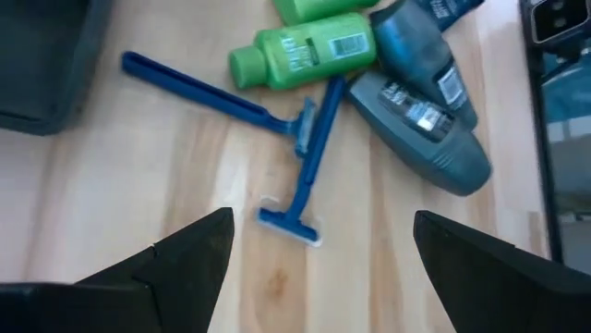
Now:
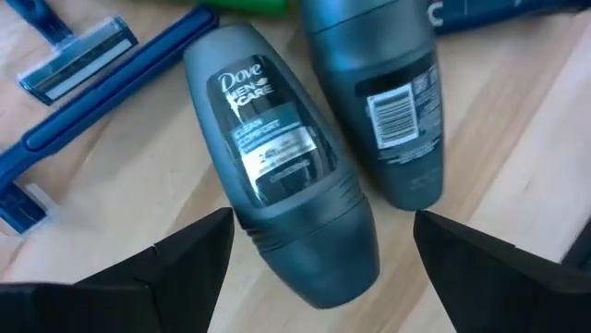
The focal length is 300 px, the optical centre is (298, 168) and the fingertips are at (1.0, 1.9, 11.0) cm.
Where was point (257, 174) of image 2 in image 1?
[430, 128]
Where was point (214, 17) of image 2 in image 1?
[343, 78]
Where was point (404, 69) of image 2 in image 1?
[449, 61]
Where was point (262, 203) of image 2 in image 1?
[438, 140]
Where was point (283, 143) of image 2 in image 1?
[431, 111]
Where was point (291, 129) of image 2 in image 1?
[429, 105]
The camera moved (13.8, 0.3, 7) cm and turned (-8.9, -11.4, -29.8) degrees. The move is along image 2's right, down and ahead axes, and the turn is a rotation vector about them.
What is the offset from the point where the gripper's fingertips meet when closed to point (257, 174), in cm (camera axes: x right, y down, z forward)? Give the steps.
Same point in image 1: (430, 128)
Lens distortion: small
Without the rotation = (430, 128) rotated by (8.9, 11.4, 29.8) degrees = (525, 172)
Parallax in x = 525 − 257 = 268 px
Pixels from centre = 525 − 298 = 227 px
Depth = (focal length × move right − pixels from centre × move ahead) / parallax = (300 × 13.8 − 227 × 7) / 268 = (4140 − 1589) / 268 = 2551 / 268 = 9.5 cm
Right of the camera = (x − centre x) × depth / focal length = (257 − 298) × 9.5 / 300 = -1.3 cm
Down from the camera = (y − centre y) × depth / focal length = (174 − 168) × 9.5 / 300 = 0.2 cm
From the fingertips = (right, down, depth) − fingertips = (-1.3, 0.2, 9.5) − (1.0, 1.9, 11.0) = (-2.3, -1.7, -1.5) cm
Between the fingers? no
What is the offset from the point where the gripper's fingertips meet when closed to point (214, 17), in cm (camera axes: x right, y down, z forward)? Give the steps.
Same point in image 1: (343, 78)
Lens distortion: small
Without the rotation = (343, 78) rotated by (8.9, 11.4, 29.8) degrees = (466, 74)
Parallax in x = 466 − 214 = 252 px
Pixels from centre = 466 − 298 = 168 px
Depth = (focal length × move right − pixels from centre × move ahead) / parallax = (300 × 13.8 − 168 × 7) / 252 = (4140 − 1176) / 252 = 2964 / 252 = 11.8 cm
Right of the camera = (x − centre x) × depth / focal length = (214 − 298) × 11.8 / 300 = -3.3 cm
Down from the camera = (y − centre y) × depth / focal length = (17 − 168) × 11.8 / 300 = -5.9 cm
From the fingertips = (right, down, depth) − fingertips = (-3.3, -5.9, 11.8) − (1.0, 1.9, 11.0) = (-4.3, -7.8, 0.8) cm
Between the fingers? no
